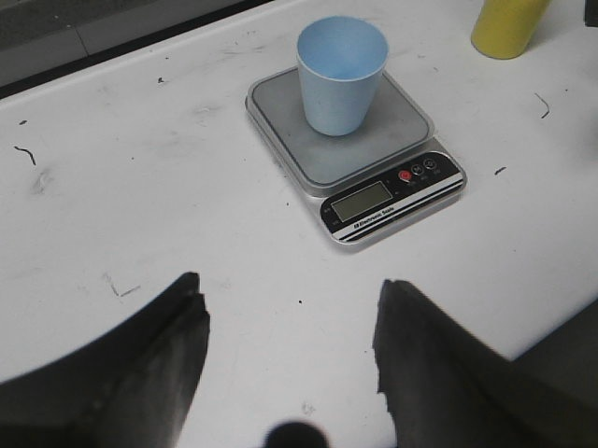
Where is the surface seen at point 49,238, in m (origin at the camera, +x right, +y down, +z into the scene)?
(-0.223, 0.031, 0.411)

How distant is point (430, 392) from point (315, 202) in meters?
0.32

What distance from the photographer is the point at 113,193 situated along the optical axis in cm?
43.7

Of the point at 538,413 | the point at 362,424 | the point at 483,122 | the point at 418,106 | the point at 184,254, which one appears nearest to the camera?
the point at 538,413

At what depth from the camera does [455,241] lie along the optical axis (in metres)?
0.41

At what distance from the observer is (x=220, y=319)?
1.228ft

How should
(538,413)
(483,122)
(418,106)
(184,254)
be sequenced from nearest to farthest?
(538,413)
(184,254)
(418,106)
(483,122)

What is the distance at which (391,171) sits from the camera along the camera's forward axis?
0.43 m

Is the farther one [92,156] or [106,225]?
[92,156]

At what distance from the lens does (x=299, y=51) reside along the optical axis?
0.37 m

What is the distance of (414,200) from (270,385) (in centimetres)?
19.9

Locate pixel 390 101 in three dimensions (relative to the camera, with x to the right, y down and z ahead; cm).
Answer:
(8.9, -10.1, 45.4)

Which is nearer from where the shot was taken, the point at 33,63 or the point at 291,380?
the point at 291,380

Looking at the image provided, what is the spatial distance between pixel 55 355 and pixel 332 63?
0.33 m

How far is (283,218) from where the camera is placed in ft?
1.39

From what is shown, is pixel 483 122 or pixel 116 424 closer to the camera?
pixel 116 424

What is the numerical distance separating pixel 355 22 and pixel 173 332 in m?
0.35

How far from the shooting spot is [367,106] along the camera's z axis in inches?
16.03

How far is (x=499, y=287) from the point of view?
0.39 m

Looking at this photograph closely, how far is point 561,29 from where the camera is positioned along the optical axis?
0.57 m

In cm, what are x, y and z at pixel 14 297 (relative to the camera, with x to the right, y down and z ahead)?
(-23.6, 7.8, 38.2)

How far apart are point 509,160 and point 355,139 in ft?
0.54

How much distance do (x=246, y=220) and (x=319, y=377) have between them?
0.15 m
